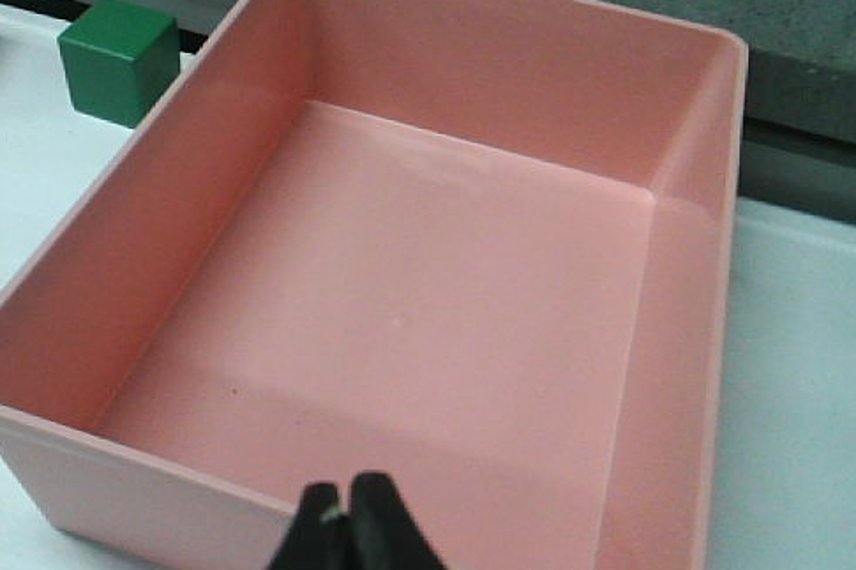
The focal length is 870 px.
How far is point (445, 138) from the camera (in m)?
0.524
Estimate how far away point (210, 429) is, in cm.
38.3
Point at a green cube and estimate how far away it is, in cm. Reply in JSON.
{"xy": [122, 45], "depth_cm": 48.3}
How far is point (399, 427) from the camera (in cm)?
39.0
